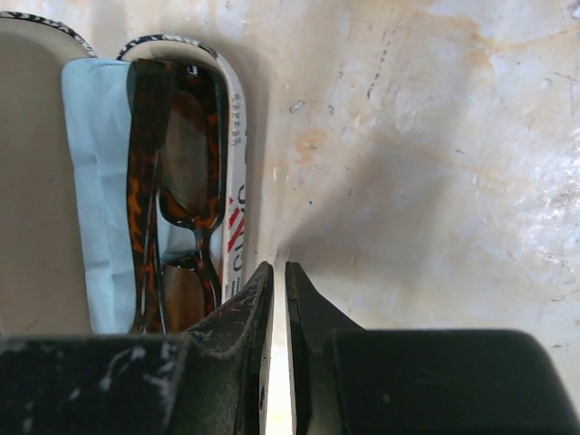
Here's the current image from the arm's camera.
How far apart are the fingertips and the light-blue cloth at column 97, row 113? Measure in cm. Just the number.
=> 9.1
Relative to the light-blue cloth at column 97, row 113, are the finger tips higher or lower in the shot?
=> lower
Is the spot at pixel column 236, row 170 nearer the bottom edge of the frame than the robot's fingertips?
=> no
